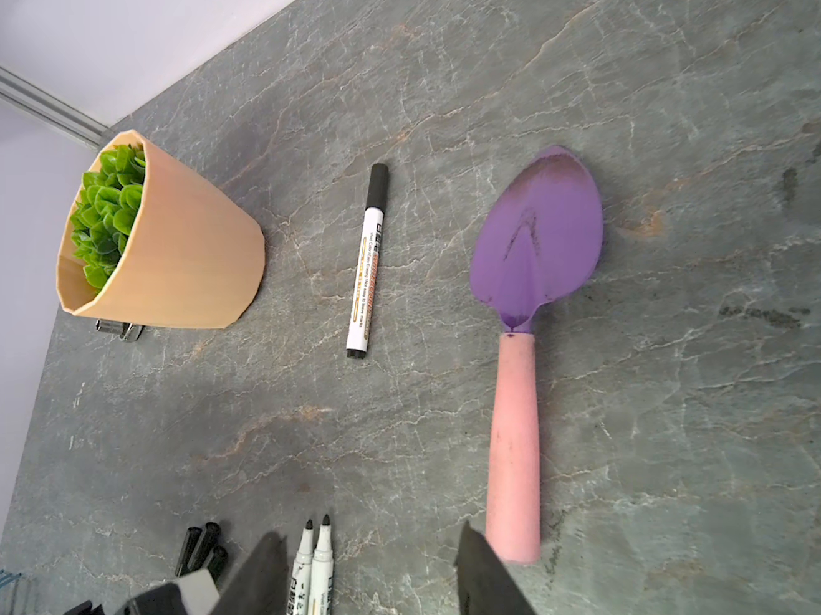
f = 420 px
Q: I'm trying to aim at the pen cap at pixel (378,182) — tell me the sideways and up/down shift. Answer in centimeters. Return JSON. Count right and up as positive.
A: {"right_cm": 1.0, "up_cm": 3.0}
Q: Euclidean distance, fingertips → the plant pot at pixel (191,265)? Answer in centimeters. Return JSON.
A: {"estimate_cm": 27.0}
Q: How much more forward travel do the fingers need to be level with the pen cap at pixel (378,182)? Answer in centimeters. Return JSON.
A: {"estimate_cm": 25.8}
